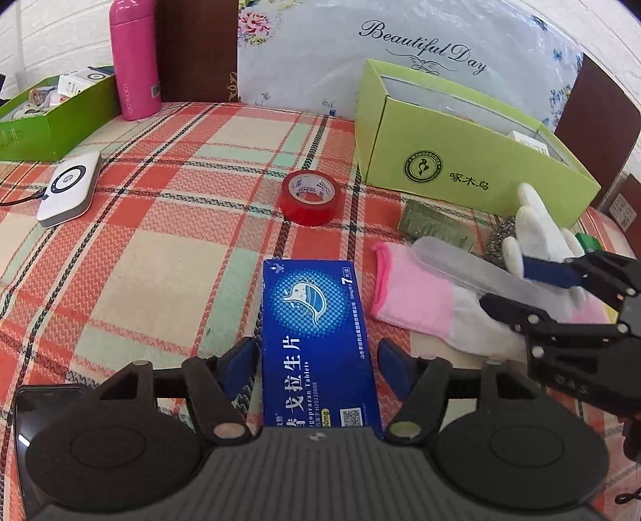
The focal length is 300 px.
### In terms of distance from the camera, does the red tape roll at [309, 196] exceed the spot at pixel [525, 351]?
yes

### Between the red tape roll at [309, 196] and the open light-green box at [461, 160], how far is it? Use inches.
~5.4 inches

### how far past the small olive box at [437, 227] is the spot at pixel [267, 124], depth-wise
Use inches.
~3.8 inches

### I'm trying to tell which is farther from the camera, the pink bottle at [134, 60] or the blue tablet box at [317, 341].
the pink bottle

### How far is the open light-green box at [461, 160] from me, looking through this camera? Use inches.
~8.9 inches

